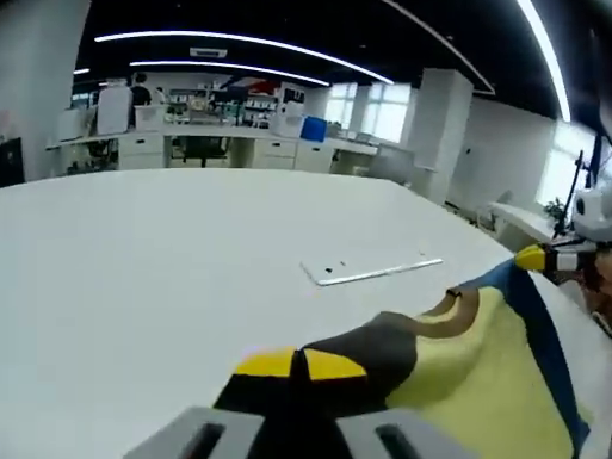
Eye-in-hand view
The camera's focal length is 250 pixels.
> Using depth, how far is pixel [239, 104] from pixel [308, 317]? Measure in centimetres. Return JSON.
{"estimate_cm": 610.6}
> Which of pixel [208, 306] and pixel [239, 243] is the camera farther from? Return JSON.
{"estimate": "pixel [239, 243]"}
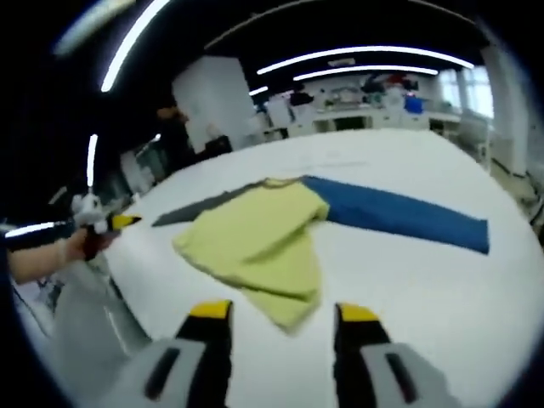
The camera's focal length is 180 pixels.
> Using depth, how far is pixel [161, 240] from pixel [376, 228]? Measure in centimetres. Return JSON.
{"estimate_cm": 53.2}
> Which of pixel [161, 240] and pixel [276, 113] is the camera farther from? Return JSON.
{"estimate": "pixel [276, 113]"}
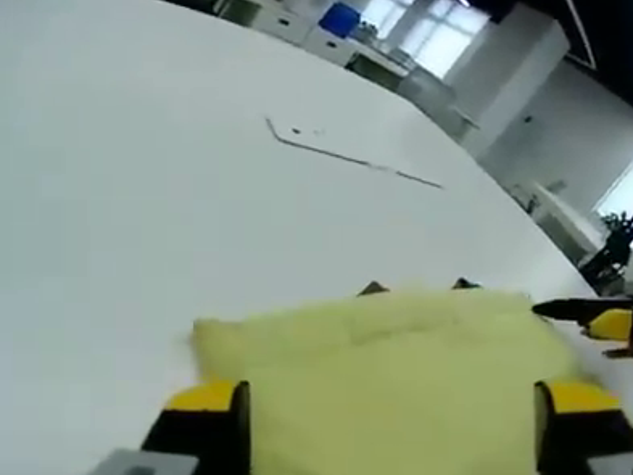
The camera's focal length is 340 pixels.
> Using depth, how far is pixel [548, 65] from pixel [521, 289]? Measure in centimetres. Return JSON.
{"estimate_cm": 482.5}
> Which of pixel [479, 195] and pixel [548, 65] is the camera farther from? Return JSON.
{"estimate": "pixel [548, 65]"}
